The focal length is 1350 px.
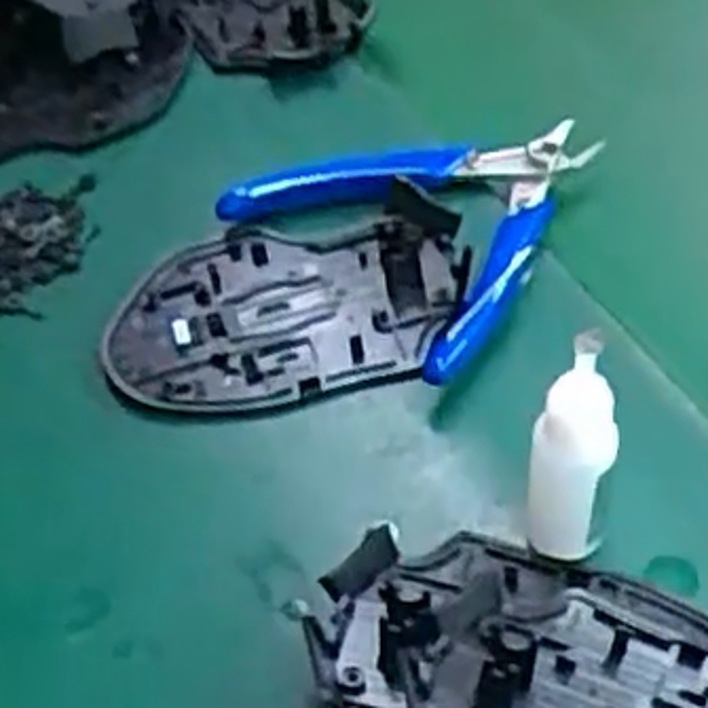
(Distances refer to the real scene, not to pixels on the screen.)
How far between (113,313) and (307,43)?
0.146m

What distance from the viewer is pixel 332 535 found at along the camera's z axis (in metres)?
0.380

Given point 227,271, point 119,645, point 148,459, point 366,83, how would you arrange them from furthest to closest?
point 366,83 → point 227,271 → point 148,459 → point 119,645

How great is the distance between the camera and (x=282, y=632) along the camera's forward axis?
1.195ft

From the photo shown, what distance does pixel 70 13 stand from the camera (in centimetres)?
51.2

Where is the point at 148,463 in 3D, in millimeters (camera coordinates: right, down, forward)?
(-62, 34, 413)

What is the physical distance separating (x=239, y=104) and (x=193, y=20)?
4.7cm

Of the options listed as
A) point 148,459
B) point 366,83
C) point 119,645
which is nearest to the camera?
point 119,645

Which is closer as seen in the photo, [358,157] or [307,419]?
[307,419]

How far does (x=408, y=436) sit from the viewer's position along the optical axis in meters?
0.406

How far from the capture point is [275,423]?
414 mm

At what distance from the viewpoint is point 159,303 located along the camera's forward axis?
44.6cm

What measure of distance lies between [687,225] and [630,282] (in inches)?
1.15

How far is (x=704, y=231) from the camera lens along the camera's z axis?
0.466m

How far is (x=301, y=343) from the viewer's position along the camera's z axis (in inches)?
16.86

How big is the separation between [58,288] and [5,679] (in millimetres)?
145

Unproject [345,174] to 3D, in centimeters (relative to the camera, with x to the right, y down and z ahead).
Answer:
(-0.3, -6.1, 46.9)

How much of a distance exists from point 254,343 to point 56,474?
0.073 metres

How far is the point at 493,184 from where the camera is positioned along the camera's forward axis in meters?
0.473

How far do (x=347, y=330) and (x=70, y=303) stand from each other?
0.324 feet

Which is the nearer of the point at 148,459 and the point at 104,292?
the point at 148,459

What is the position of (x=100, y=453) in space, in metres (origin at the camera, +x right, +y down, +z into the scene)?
(-0.077, 0.031, 0.419)
